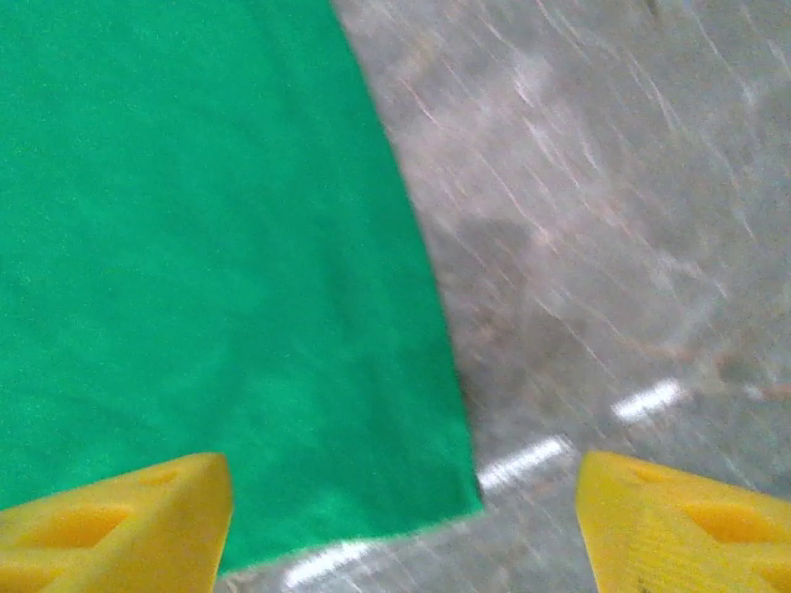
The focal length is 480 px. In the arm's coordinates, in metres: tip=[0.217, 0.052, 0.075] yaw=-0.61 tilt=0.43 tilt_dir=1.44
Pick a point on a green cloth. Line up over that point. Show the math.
Green cloth: at (218, 287)
Where the gripper would land: (440, 390)
Offset right in the image: about -0.076 m
Offset up in the image: about 0.031 m
Image right, in the arm's axes = (cos(yaw), sin(yaw)) = (cos(-0.61), sin(-0.61)) = (0.820, -0.573)
Image up, in the arm's axes = (-sin(yaw), cos(yaw)) = (0.573, 0.820)
Move = offset right * image right + offset up * image up = -0.076 * (0.820, -0.573) + 0.031 * (0.573, 0.820) = (-0.045, 0.069) m
Goal = tip + move = (0.217, 0.052) + (-0.045, 0.069) = (0.172, 0.121) m
Length of the move = sqrt((-0.045)^2 + 0.069^2) = 0.082 m
Lined up to begin with (within 0.02 m)? 0.082 >= 0.02, so no
